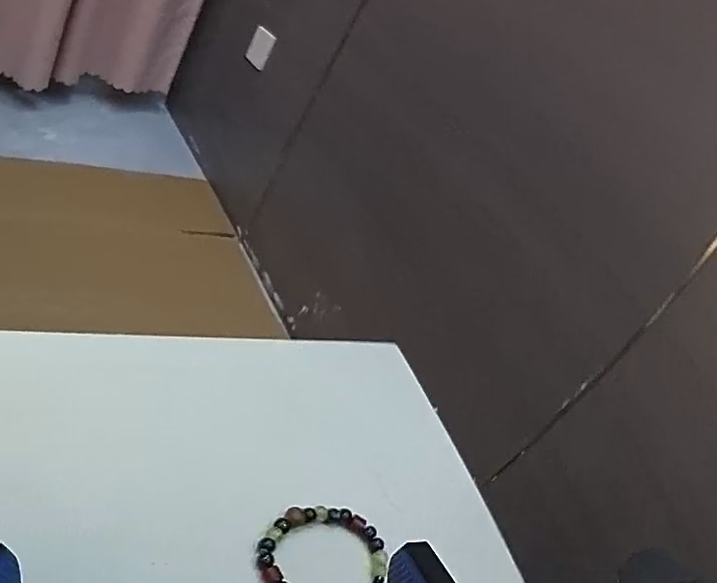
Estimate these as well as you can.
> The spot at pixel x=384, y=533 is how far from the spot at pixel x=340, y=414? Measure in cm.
7.6
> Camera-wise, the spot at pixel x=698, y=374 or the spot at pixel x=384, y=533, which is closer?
spot at pixel x=384, y=533
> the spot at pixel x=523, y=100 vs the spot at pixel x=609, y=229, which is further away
spot at pixel x=523, y=100
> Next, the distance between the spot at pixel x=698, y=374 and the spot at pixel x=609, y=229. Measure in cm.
19.0
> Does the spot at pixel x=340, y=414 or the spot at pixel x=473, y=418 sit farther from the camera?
spot at pixel x=473, y=418
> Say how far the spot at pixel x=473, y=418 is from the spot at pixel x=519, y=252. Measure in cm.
22.2
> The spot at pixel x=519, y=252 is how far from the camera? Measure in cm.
74.5
